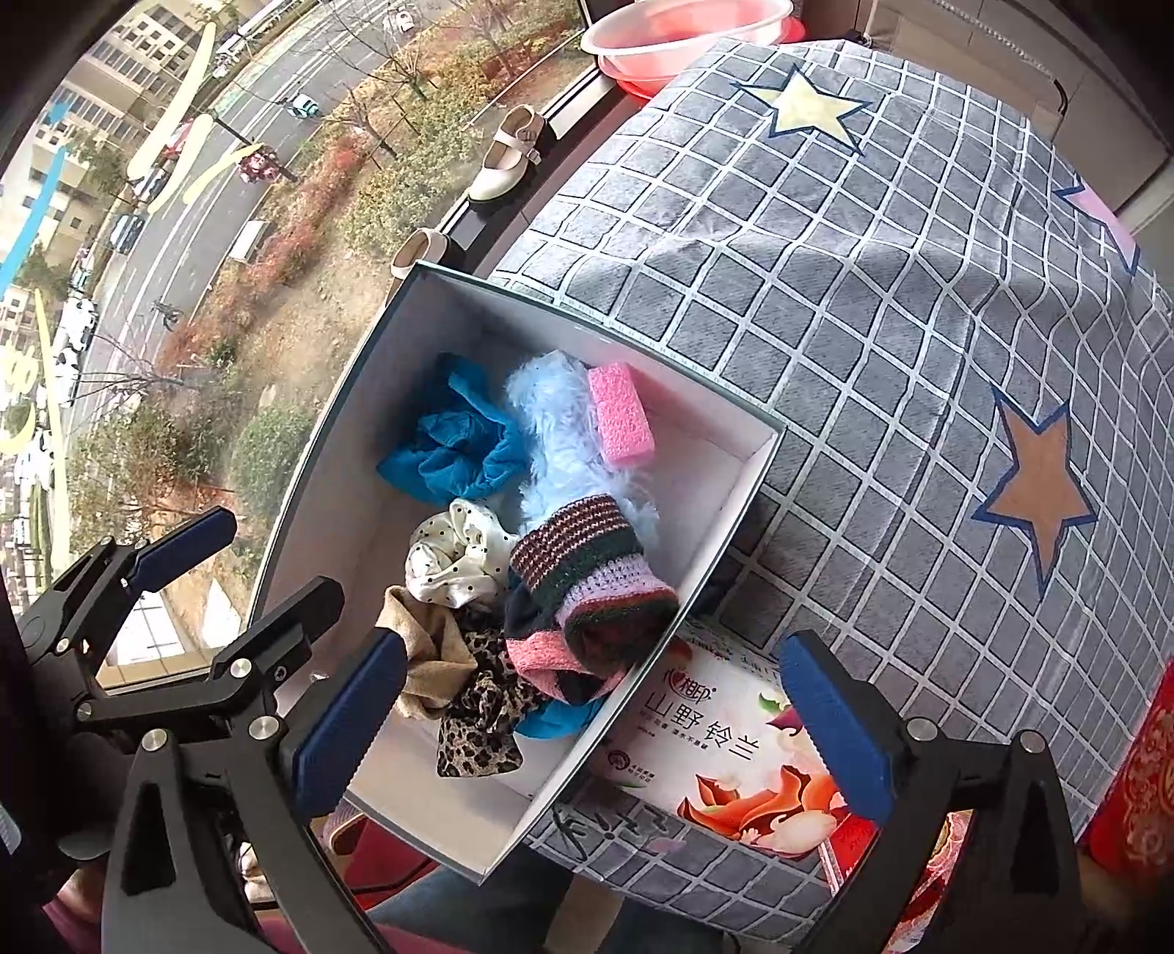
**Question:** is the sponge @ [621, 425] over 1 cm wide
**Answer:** Yes.

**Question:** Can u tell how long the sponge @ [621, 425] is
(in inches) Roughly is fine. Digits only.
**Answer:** 2

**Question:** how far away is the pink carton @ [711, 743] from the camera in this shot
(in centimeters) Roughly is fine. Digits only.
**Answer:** 19

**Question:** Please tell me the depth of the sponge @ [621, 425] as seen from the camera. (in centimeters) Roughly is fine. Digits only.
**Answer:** 21

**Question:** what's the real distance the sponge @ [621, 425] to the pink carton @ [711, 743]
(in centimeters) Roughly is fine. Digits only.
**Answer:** 16

